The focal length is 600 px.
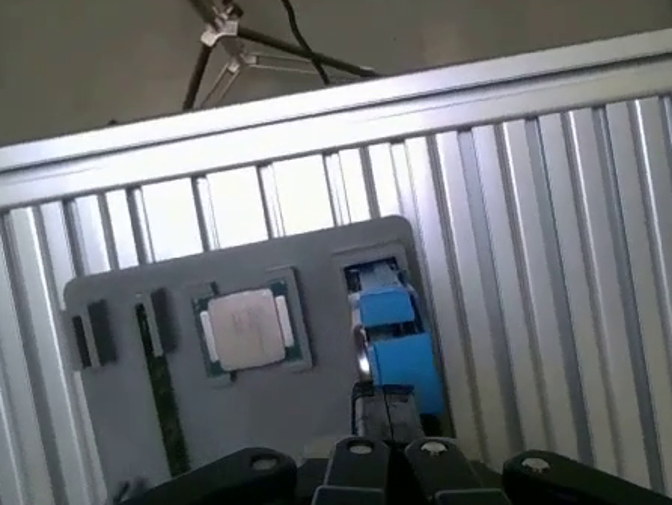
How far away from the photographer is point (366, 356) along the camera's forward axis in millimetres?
202

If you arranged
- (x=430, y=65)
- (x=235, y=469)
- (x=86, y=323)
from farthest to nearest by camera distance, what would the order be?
(x=430, y=65), (x=86, y=323), (x=235, y=469)

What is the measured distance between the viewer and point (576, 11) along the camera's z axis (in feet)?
3.711

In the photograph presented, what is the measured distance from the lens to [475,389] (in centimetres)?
35.5

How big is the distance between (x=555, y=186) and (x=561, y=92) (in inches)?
2.16

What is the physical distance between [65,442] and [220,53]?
0.824 m

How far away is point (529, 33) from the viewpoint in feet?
3.724

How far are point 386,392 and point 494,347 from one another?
0.202 m

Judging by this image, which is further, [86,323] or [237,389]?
[237,389]

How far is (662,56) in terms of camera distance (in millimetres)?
347

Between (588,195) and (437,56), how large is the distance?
0.869m

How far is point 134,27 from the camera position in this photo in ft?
3.804

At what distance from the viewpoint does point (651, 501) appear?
0.088 metres

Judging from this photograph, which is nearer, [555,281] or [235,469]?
[235,469]

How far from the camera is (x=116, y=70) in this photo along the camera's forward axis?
116.5cm

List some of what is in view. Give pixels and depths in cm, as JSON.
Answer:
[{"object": "disk", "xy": [390, 327], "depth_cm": 20.5}]

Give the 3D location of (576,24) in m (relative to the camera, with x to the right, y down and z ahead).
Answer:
(0.464, -0.439, 1.131)

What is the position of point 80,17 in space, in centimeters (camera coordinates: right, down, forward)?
(-50.8, -46.7, 116.1)
